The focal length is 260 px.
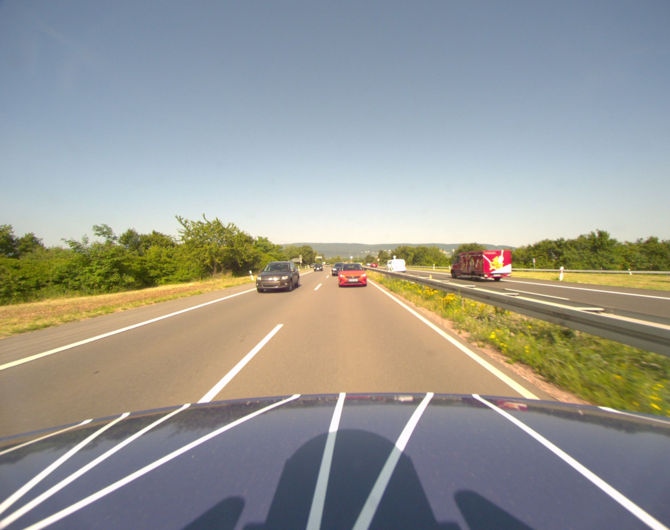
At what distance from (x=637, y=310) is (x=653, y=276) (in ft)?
158

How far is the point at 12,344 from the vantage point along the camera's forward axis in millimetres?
6397

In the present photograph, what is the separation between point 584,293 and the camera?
1230 centimetres

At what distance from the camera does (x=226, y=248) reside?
32345 mm

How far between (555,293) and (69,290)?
3666cm

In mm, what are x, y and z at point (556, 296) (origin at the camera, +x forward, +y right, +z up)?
(11626, 10237, -1467)

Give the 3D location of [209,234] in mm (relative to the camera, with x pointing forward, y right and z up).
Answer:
(32201, -15360, 3711)

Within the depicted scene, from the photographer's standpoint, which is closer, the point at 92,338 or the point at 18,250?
the point at 92,338

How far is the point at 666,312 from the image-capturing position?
796cm

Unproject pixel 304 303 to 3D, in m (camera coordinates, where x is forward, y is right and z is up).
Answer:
(10.78, -1.25, -1.58)

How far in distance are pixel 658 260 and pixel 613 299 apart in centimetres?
5928

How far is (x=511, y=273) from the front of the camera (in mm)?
16048

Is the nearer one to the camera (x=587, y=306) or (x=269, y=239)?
(x=587, y=306)

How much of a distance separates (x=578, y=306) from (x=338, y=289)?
10620 mm

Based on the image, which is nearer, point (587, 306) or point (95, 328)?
point (95, 328)

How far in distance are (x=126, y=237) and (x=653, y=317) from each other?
59.9 meters

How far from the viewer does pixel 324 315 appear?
8067mm

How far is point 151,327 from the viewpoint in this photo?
7.49 metres

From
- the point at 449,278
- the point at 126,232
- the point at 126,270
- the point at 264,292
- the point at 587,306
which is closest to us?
the point at 587,306

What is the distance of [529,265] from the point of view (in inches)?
632

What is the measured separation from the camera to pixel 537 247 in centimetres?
5709

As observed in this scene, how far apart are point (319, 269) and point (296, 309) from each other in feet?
130

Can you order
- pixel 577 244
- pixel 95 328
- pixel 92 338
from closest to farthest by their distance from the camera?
1. pixel 92 338
2. pixel 95 328
3. pixel 577 244
